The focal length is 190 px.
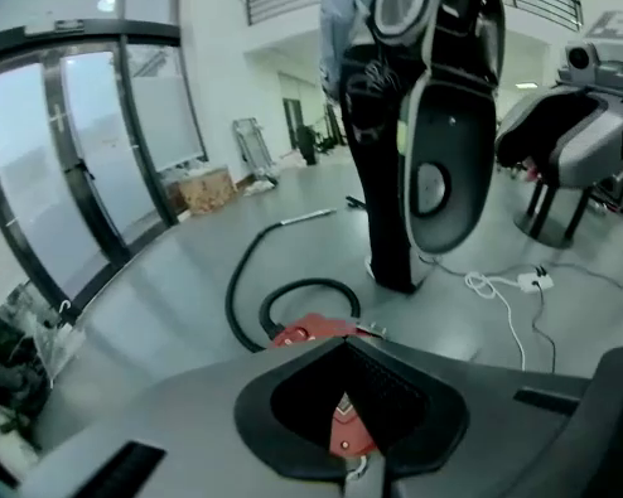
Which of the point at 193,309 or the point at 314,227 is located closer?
the point at 193,309

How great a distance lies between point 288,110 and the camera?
471.3 centimetres

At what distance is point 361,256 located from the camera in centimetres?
108.6

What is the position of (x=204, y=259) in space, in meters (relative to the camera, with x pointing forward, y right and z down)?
(1.448, -0.836, 0.080)

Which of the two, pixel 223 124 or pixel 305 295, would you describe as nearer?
pixel 305 295

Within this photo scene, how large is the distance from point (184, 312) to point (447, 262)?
4.957 feet

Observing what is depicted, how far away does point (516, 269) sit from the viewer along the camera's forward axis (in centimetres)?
69.2

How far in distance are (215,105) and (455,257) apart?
3465 mm

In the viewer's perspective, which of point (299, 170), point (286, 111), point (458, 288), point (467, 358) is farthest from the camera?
point (286, 111)

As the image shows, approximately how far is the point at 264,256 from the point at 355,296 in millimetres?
711

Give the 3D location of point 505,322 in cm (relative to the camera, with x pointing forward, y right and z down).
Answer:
(52.9, 79.2, 32.0)

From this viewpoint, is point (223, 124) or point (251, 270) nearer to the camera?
point (251, 270)

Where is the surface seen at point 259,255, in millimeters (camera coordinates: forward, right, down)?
(1317, -359, 43)

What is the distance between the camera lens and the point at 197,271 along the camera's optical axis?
132.6 centimetres

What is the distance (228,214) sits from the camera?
212.6 centimetres

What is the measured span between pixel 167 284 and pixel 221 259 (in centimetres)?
45.8

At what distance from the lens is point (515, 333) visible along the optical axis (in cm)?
47.5

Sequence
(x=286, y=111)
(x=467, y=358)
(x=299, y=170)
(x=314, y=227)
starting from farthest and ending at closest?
(x=286, y=111) → (x=299, y=170) → (x=314, y=227) → (x=467, y=358)

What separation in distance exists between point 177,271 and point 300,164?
3.620 metres

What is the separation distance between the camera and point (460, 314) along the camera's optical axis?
636 mm

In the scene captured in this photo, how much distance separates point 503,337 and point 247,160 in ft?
12.282

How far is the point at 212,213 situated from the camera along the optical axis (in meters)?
2.309

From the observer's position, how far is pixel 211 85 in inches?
85.76
